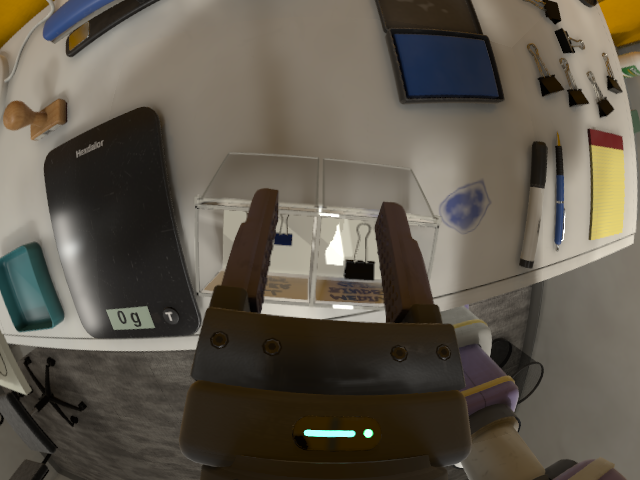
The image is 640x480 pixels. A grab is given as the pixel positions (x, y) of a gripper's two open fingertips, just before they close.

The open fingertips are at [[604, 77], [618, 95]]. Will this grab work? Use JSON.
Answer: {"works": true}

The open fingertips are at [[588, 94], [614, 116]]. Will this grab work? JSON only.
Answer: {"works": true}

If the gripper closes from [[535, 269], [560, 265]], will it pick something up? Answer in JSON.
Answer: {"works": false, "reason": "misses"}

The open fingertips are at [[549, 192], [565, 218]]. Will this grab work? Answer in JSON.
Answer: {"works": false, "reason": "slips"}

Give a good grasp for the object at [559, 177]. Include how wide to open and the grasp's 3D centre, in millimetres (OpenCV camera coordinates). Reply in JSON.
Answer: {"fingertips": [[544, 184], [569, 188]], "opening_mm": 49, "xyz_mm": [274, -62, 244]}

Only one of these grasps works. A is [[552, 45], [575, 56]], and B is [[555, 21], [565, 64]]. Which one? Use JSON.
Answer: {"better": "A", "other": "blocked"}

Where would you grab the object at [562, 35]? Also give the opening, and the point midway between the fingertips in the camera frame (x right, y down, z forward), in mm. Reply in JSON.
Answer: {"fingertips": [[555, 54], [566, 30]], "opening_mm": 66, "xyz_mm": [307, -252, 204]}

